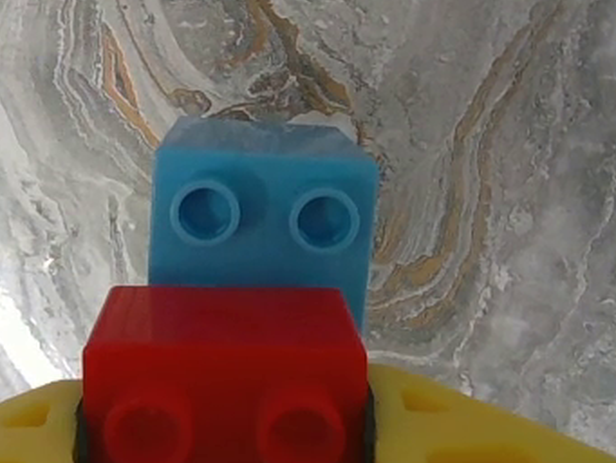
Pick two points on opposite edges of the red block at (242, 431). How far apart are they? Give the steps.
True size: about 3.0 cm
Edges: (87, 431), (362, 431)
Size in the image = 362 - 87 = 275 px
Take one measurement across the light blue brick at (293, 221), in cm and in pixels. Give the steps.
True size: about 3.0 cm
Edges: (152, 206), (373, 230)
Size in the image = sqrt((373 - 152)^2 + (230 - 206)^2) = 222 px
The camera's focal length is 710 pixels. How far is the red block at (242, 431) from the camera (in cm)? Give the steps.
Depth = focal length * true size / size in the image = 710 * 3.0 / 275 = 7.7 cm
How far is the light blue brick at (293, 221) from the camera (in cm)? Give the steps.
Depth = focal length * true size / size in the image = 710 * 3.0 / 222 = 9.6 cm
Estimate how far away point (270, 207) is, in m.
0.09
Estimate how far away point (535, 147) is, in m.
0.17
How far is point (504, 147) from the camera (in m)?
0.17
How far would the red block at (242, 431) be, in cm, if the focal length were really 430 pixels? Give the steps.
Depth = focal length * true size / size in the image = 430 * 3.0 / 275 = 4.7 cm
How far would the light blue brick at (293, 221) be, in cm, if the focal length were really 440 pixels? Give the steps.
Depth = focal length * true size / size in the image = 440 * 3.0 / 222 = 5.9 cm
